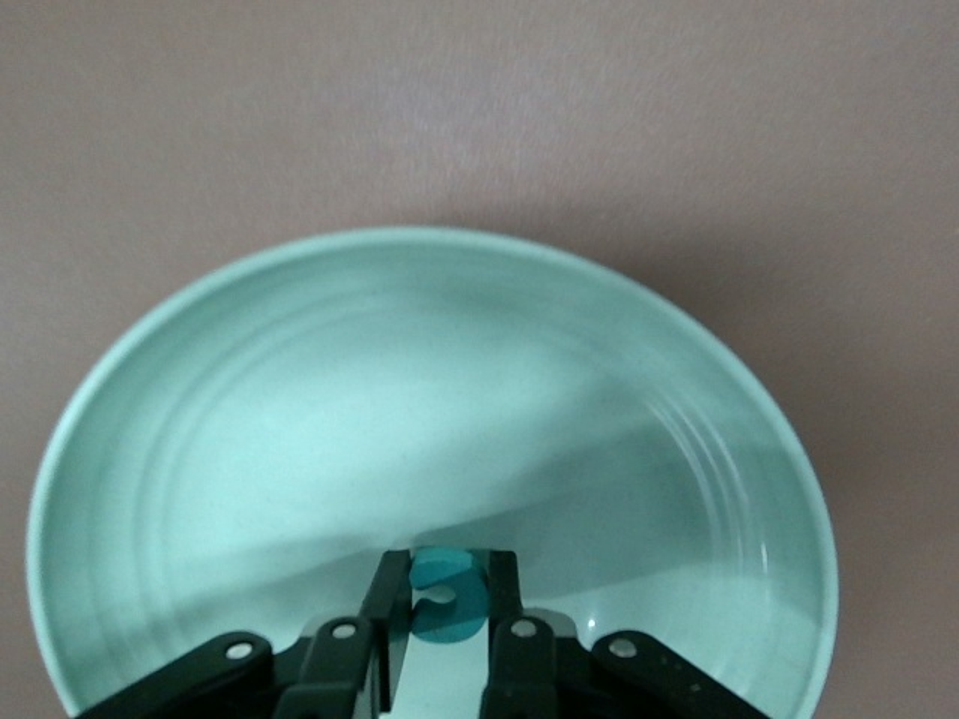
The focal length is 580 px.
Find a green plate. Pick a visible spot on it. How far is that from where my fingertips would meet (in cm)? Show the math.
Where the fingertips would meet: at (447, 585), depth ≈ 16.4 cm
Green plate: at (351, 396), depth ≈ 14.9 cm
Ahead = object depth - fingertip depth = 14.9 - 16.4 = -1.5 cm
Right of the fingertips ≈ -2.4 cm
Down from the fingertips ≈ -5.4 cm
Distance = √(ahead² + right² + down²) = √((-1.5)² + (-2.4)² + (-5.4)²) = 6.1 cm
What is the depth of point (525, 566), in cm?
16.0
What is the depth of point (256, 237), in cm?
14.4
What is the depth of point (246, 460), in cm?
15.5
